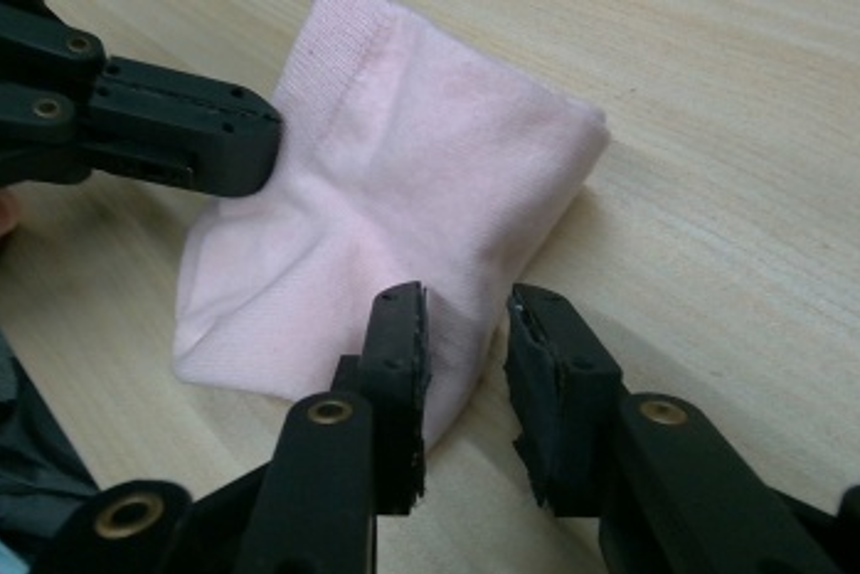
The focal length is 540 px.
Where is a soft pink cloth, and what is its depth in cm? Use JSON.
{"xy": [442, 153], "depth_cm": 9.1}
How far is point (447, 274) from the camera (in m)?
0.093
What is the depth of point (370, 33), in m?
0.101
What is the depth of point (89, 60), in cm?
12.3
